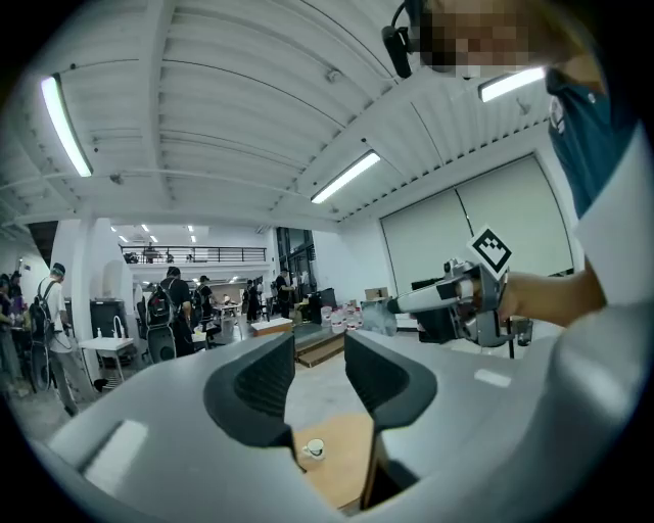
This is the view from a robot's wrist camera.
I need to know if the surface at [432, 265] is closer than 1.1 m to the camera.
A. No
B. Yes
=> A.
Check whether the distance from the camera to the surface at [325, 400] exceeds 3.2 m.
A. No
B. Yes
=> A.
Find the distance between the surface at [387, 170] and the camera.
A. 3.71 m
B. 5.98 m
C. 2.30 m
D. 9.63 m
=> C.
